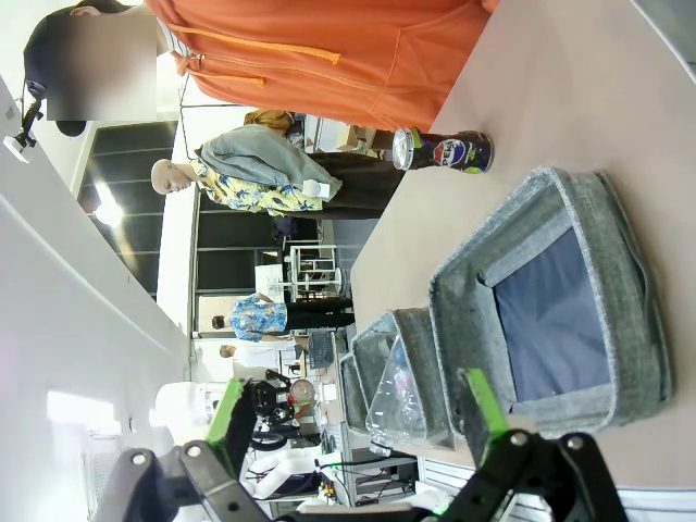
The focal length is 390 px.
Quick one: depth of the surface at x=375, y=203? Reply in plain English.
The distance from the camera to the surface at x=375, y=203 is 1.81 m.
Quick one: depth of the surface at x=266, y=193? Reply in plain English.
The distance from the camera to the surface at x=266, y=193 is 1.72 m.
Quick one: depth of the surface at x=168, y=146? Reply in plain English.
The distance from the camera to the surface at x=168, y=146 is 4.92 m.
